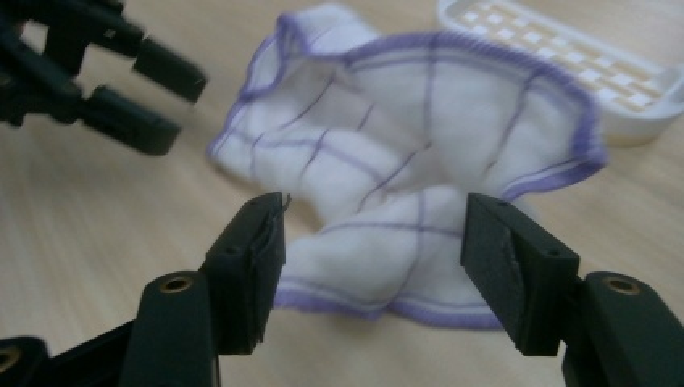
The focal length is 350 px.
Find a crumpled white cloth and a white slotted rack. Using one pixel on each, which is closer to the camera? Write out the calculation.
Crumpled white cloth: at (404, 162), depth ≈ 17.8 cm
White slotted rack: at (581, 68), depth ≈ 22.7 cm
Compare the depths: 17.8 < 22.7
Closer: crumpled white cloth
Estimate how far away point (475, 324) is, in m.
0.165
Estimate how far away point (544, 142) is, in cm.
14.3
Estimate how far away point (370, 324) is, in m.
0.171
